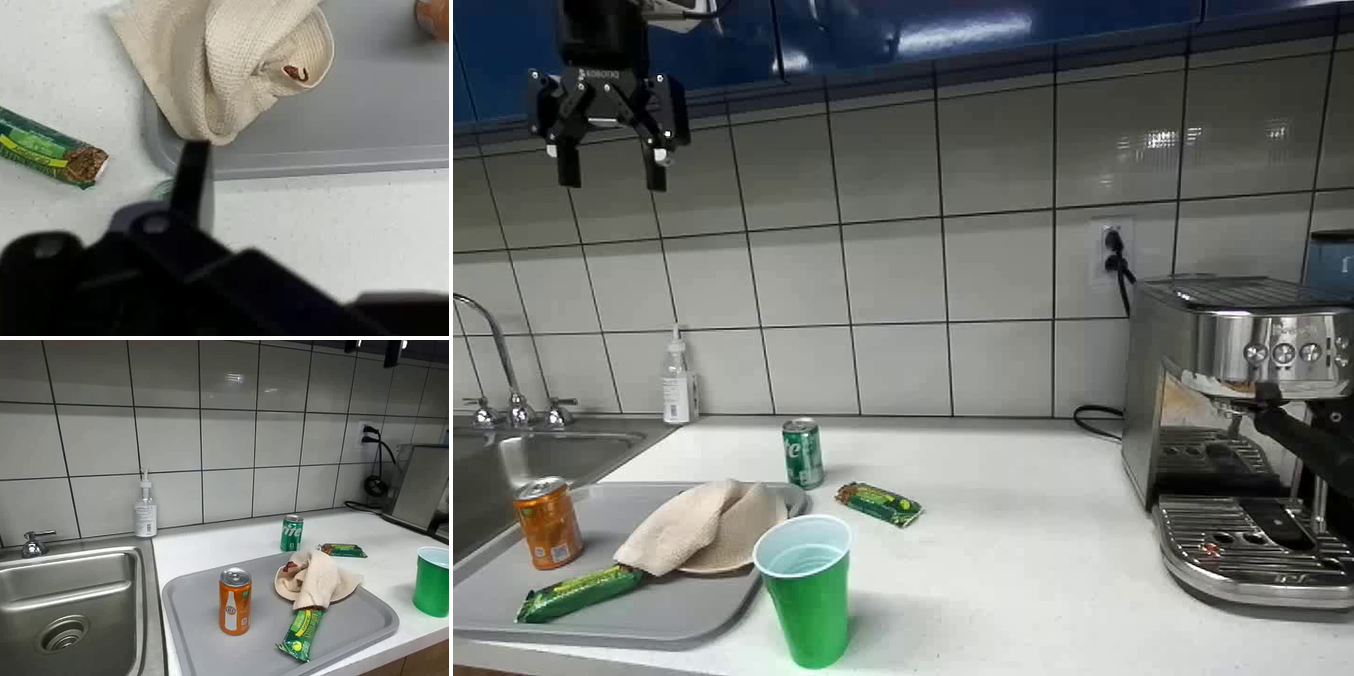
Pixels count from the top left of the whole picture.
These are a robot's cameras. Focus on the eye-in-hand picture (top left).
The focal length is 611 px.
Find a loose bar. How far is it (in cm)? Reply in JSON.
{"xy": [28, 141], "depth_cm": 58.2}
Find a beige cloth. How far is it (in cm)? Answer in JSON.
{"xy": [240, 41], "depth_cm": 52.1}
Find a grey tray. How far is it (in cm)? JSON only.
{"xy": [424, 124], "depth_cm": 65.5}
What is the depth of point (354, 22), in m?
0.615
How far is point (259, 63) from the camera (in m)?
0.542
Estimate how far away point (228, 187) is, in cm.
64.8
